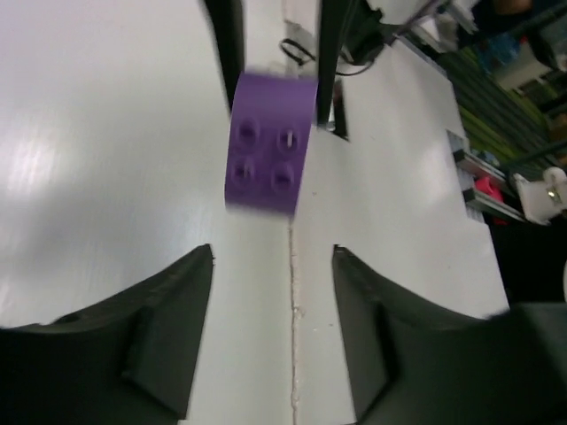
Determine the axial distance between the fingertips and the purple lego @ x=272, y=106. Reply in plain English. Counting only the direction the gripper points, the purple lego @ x=272, y=106 is ahead of the jaw tips by 3.9 cm.
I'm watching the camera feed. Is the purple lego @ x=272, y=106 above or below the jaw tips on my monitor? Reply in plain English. In the picture, the purple lego @ x=272, y=106 is above the jaw tips.
